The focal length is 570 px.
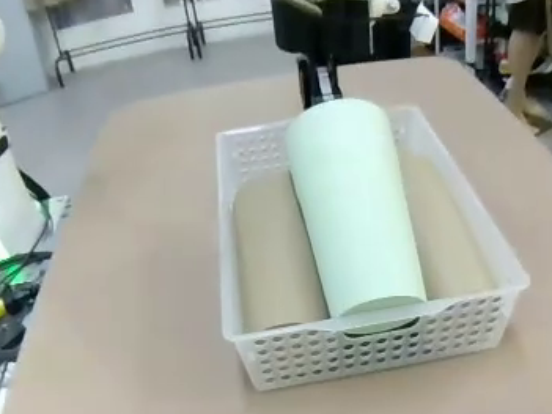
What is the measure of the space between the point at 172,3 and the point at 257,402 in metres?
3.832

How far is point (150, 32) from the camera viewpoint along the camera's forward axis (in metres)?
3.917

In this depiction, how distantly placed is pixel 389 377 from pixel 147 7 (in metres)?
3.870

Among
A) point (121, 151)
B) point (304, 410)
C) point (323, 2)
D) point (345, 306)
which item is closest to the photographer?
point (345, 306)

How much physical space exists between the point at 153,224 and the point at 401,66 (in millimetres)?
515

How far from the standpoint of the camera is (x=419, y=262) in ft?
1.207

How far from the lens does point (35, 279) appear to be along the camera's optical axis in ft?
2.591

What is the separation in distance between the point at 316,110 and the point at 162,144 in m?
0.417

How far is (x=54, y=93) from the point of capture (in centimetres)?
378.5

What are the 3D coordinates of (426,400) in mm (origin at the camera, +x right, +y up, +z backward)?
(107, -136, -379)

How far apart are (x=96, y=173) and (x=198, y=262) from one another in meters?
0.273

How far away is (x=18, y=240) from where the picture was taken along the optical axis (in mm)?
834

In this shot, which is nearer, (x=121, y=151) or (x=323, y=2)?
(x=323, y=2)

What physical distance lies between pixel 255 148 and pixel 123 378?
0.883ft

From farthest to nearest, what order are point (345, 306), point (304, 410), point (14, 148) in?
point (14, 148) > point (304, 410) > point (345, 306)

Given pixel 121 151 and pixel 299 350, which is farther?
pixel 121 151

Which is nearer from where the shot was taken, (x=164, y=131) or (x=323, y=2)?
(x=323, y=2)

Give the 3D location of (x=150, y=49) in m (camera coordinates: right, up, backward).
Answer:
(-0.907, 1.149, -3.986)

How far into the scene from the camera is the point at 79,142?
2.964 metres

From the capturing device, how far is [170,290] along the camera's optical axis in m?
0.521

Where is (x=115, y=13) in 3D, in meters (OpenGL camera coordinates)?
(-1.133, 1.390, -3.816)

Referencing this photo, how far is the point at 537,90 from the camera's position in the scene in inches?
108.36

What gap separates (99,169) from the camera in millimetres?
755
